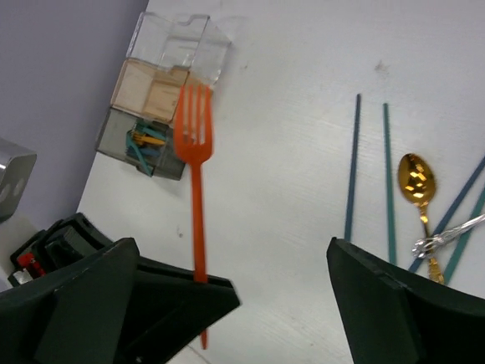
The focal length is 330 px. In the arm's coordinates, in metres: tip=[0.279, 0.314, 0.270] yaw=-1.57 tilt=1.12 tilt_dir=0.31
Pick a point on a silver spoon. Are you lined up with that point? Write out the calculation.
Silver spoon: at (426, 247)
Where the gripper would land if lowered straight down: (361, 252)
Gap right in the picture ≈ 0.063 m
Gap up in the picture ≈ 0.004 m
Picture right, in the arm's axes = (cos(yaw), sin(yaw)) = (cos(-1.57), sin(-1.57)) = (0.001, -1.000)
Picture up, in the arm's axes = (-sin(yaw), cos(yaw)) = (1.000, 0.001)
Move = gap right × picture right + gap up × picture up = 0.063 × (0.001, -1.000) + 0.004 × (1.000, 0.001) = (0.004, -0.063) m
Target = tip + move = (0.279, 0.314) + (0.004, -0.063) = (0.283, 0.251) m
Distance to move = √(0.004² + (-0.063)²) = 0.063 m
Lined up (within 0.02 m)? 0.063 ≥ 0.02, so no
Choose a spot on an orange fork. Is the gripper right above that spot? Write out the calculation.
Orange fork: at (193, 144)
Where the gripper would land if lowered straight down: (361, 252)
Gap right in the picture ≈ -0.033 m
Gap up in the picture ≈ 0.058 m
Picture right, in the arm's axes = (cos(yaw), sin(yaw)) = (cos(-1.57), sin(-1.57)) = (0.001, -1.000)
Picture up, in the arm's axes = (-sin(yaw), cos(yaw)) = (1.000, 0.001)
Move = gap right × picture right + gap up × picture up = -0.033 × (0.001, -1.000) + 0.058 × (1.000, 0.001) = (0.058, 0.033) m
Target = tip + move = (0.279, 0.314) + (0.058, 0.033) = (0.337, 0.347) m
Distance to move = √(0.058² + 0.033²) = 0.067 m
Lined up (within 0.02 m)? 0.067 ≥ 0.02, so no
